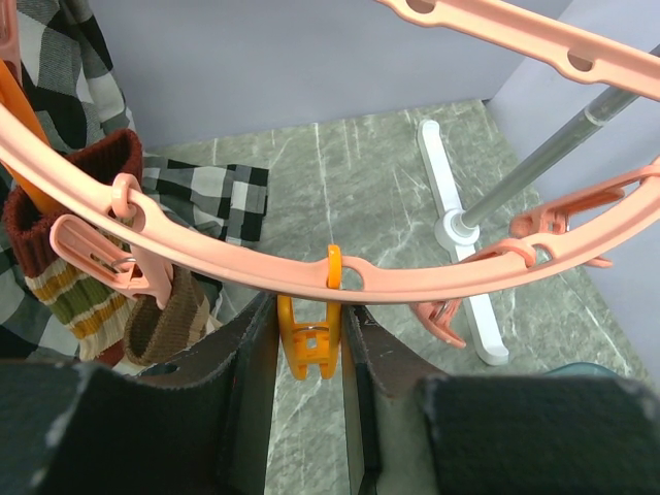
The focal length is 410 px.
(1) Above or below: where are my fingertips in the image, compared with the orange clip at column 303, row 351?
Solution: above
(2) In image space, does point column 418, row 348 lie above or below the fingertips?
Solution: below
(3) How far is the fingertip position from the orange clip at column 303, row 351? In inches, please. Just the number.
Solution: 0.8
